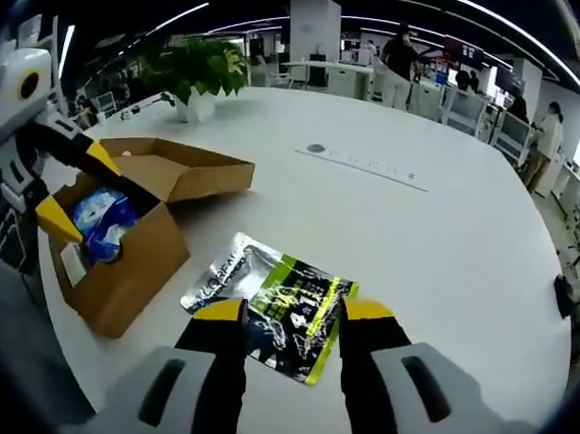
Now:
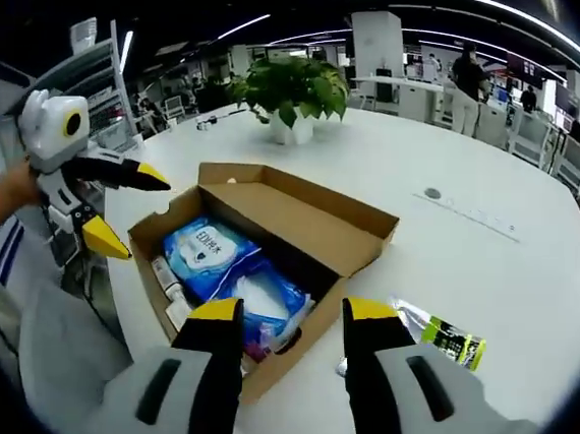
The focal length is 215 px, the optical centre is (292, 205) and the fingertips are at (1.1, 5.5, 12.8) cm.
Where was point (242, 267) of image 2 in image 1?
[113, 214]
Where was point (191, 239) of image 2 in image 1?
[91, 204]
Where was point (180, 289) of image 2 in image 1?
[78, 244]
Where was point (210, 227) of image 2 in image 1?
[106, 193]
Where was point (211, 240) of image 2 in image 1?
[102, 201]
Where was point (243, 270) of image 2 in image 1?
[116, 218]
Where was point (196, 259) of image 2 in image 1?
[89, 216]
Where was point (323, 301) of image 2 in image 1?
[143, 219]
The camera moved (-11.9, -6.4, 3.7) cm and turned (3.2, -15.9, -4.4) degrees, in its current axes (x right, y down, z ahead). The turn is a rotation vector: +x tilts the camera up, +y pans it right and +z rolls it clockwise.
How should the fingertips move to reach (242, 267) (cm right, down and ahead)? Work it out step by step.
In image 1: (113, 214)
Lens distortion: too large to triangulate
Depth by eye ≈ 24.0 cm
Right of the camera ≈ -5.8 cm
Down from the camera ≈ 7.2 cm
From the fingertips = (right, down, depth) − fingertips = (-5.8, 7.2, 24.0) − (1.1, 5.5, 12.8) = (-6.9, 1.7, 11.2) cm
Would closing now pinch that exact spot? no
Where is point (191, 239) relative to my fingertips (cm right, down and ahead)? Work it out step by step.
In image 1: (91, 204)
Lens distortion: too large to triangulate
Depth by eye ≈ 31.4 cm
Right of the camera ≈ -16.1 cm
Down from the camera ≈ 5.4 cm
From the fingertips = (right, down, depth) − fingertips = (-16.1, 5.4, 31.4) − (1.1, 5.5, 12.8) = (-17.2, -0.1, 18.6) cm
Would closing now pinch that exact spot? no
